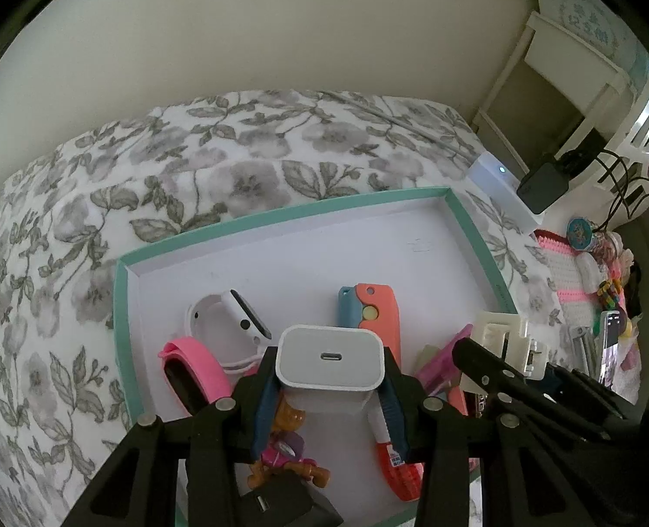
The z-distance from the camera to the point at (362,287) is 7.0 inches.
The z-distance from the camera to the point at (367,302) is 6.9 inches.
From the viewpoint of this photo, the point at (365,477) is 5.5 inches away.
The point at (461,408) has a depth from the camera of 5.8 inches.
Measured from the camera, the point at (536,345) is 4.5 inches away.
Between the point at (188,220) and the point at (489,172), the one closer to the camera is the point at (188,220).
